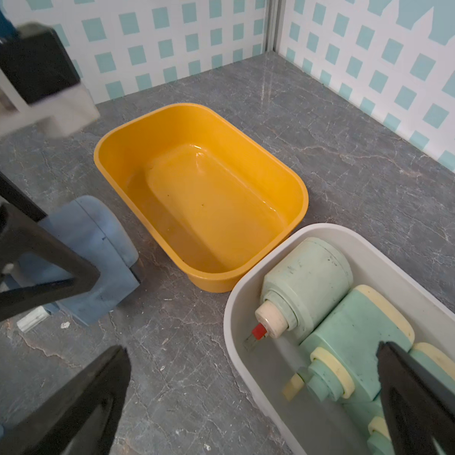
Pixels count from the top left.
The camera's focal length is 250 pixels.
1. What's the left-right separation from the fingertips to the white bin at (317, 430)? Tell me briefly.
For the white bin at (317, 430): 2.2 inches to the right.
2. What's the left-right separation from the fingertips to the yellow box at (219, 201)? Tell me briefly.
For the yellow box at (219, 201): 1.8 inches to the left.
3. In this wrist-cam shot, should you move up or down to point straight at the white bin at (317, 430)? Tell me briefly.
Head down to aim at the white bin at (317, 430).
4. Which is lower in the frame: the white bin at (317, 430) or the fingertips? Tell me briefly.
In the frame, the white bin at (317, 430) appears lower than the fingertips.
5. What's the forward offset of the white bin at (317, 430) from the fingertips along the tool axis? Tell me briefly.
Estimated 2.2 inches.
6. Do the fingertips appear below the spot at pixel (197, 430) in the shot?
No.
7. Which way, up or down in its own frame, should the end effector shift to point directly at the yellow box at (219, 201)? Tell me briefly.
It's down.
